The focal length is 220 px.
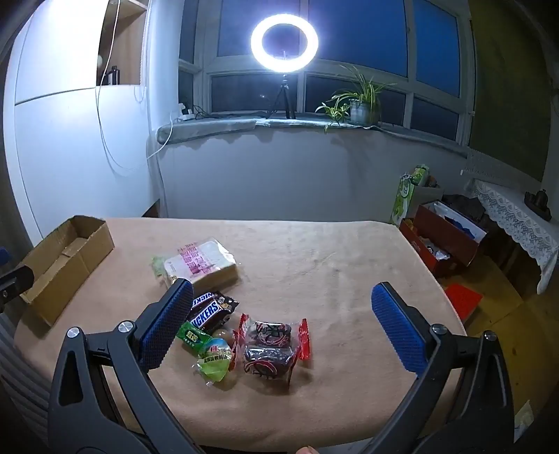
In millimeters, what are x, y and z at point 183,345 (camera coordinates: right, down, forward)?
(-120, 156, 216)

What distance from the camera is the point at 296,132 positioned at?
0.775 m

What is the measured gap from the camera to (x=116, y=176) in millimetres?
567

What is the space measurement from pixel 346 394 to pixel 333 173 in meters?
0.802

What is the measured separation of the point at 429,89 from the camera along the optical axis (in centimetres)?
123.5

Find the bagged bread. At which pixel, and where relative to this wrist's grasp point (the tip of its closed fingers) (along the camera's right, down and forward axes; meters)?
(201, 263), offset (-0.121, 0.028, 0.177)

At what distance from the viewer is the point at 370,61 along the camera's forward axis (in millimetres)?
1191

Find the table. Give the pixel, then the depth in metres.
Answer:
(332, 251), 0.396 metres

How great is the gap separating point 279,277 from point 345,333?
0.138 meters

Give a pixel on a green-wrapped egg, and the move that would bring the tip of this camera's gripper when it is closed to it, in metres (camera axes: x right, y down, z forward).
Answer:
(213, 359), offset (-0.073, 0.112, 0.057)

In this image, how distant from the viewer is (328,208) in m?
0.929

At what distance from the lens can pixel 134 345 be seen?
54mm

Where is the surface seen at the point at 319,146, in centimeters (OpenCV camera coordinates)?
(15.6, -29.4, 80.1)

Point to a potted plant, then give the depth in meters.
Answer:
(360, 101), 0.701 meters

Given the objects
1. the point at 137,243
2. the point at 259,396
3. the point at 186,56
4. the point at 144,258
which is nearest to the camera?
the point at 259,396

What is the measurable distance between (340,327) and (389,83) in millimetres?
1753

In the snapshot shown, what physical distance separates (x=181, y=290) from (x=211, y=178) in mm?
822

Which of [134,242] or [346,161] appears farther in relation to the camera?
[346,161]

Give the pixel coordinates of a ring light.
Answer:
(284,43)

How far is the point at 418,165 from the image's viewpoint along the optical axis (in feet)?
2.708

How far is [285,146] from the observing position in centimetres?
80.0

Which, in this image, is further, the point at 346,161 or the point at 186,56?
the point at 186,56
